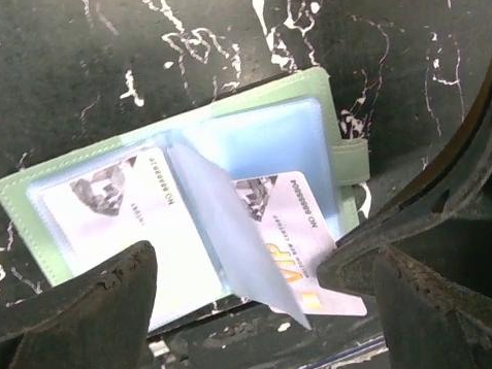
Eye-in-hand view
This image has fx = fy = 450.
Input: Is the pale printed credit card @ <276, 196> still farther away than 2 inches along the line the tool tip is pointing?
Output: no
Input: How far is the pale printed credit card @ <276, 196> displaced sideways from the gripper fingers? [inches]
Output: right by 0.2 inches
